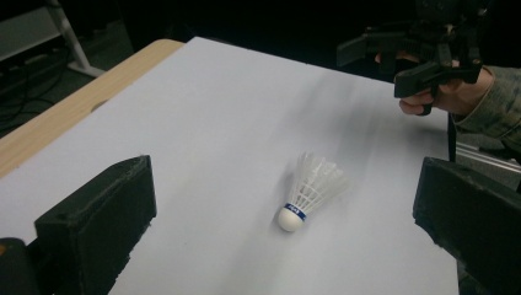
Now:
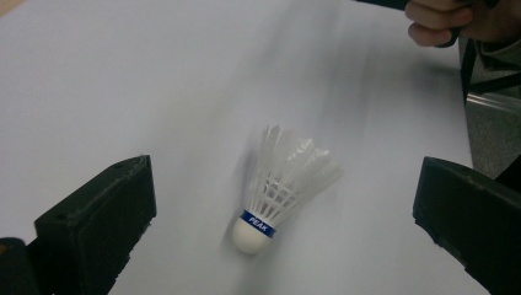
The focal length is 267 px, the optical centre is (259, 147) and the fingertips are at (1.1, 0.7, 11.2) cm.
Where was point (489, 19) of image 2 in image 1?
[450, 101]
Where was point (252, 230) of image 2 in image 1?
[291, 214]
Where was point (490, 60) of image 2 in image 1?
[461, 125]
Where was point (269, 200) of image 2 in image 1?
[304, 198]
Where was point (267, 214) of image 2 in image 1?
[302, 205]
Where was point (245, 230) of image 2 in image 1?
[287, 214]
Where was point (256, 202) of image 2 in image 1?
[295, 197]
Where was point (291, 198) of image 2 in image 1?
[319, 198]
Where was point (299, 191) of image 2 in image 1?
[323, 193]
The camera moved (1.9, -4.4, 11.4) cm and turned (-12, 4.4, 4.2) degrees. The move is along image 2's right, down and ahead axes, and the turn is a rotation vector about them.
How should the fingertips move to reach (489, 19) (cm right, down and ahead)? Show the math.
In image 1: (450, 101)
Lens distortion: small
With the camera's turn undone = (450, 101) rotated by (12, -4.4, -4.2) degrees = (426, 31)
Shift in x = 426 - 489 = -63 px
Pixels from centre = 426 - 259 = 167 px
Depth = (focal length * move right - pixels from centre * move ahead) / shift = (267 * 1.9 - 167 * 11.4) / (-63) = (507.3 - 1903.8) / (-63) = -1396.5 / (-63) = 22.2 cm
Right of the camera ~ 19.3 cm
Down from the camera ~ -10.7 cm
Offset = (right, down, depth) - fingertips = (19.3, -10.7, 22.2) - (1.1, 0.7, 11.2) = (18.2, -11.4, 11.0) cm
Is that point where the fingertips would close? no
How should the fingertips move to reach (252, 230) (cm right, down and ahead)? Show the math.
In image 1: (291, 214)
Lens distortion: small
With the camera's turn undone = (291, 214) rotated by (12, -4.4, -4.2) degrees = (272, 155)
Shift in y = 155 - 230 = -75 px
Pixels from centre = 155 - 147 = 8 px
Depth = (focal length * move down - pixels from centre * move ahead) / shift = (267 * (-4.4) - 8 * 11.4) / (-75) = (-1174.8 - 91.2) / (-75) = -1266 / (-75) = 16.9 cm
Right of the camera = (x - centre x) * depth / focal length = (252 - 259) * 16.9 / 267 = -0.4 cm
Down from the camera = (y - centre y) * depth / focal length = (230 - 147) * 16.9 / 267 = 5.3 cm
Offset = (right, down, depth) - fingertips = (-0.4, 5.3, 16.9) - (1.1, 0.7, 11.2) = (-1.5, 4.6, 5.7) cm
Is that point where the fingertips would close? no
